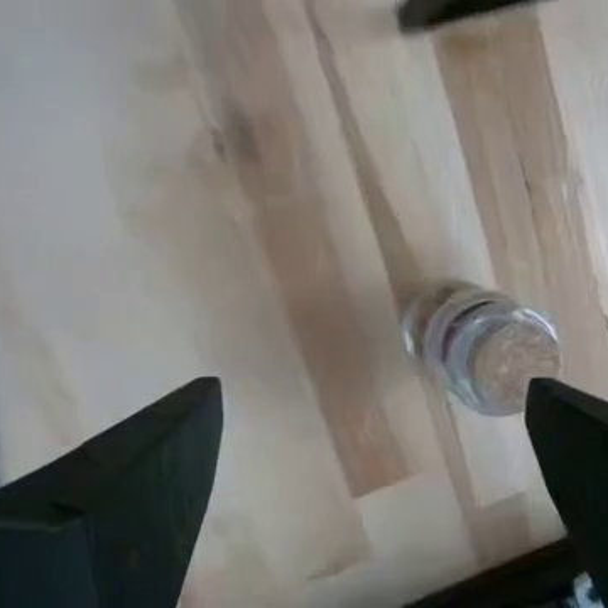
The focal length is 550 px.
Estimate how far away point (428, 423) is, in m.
0.239
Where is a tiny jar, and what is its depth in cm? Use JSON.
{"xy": [485, 348], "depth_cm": 18.7}
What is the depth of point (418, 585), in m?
0.254
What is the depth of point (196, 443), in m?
0.090
